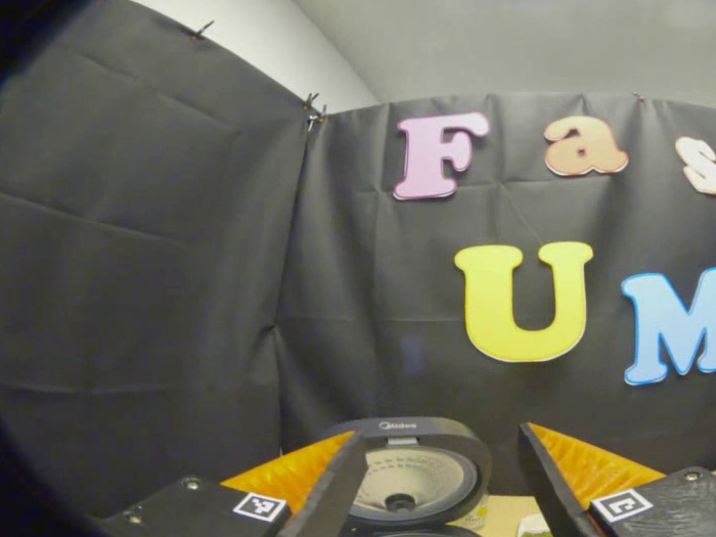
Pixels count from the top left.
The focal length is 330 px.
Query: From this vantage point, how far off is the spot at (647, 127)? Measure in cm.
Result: about 64.0 cm
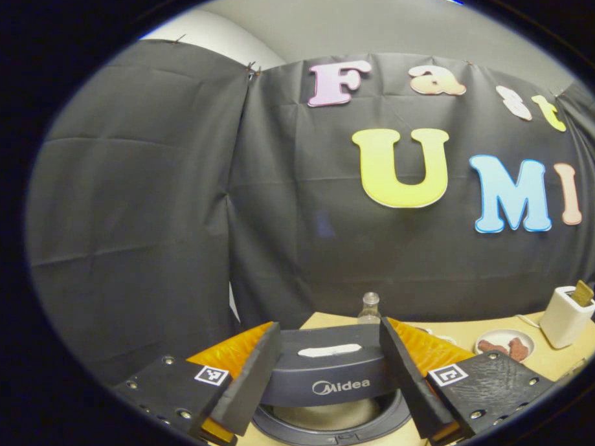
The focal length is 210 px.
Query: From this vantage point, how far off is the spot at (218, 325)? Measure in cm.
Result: about 75.3 cm
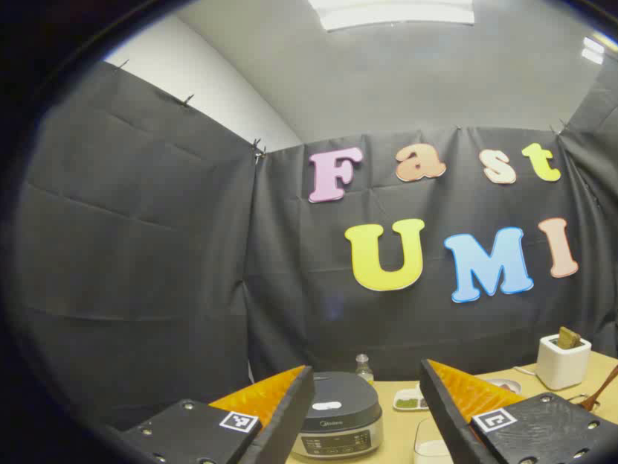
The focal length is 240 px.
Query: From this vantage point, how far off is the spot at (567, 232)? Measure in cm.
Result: about 58.6 cm
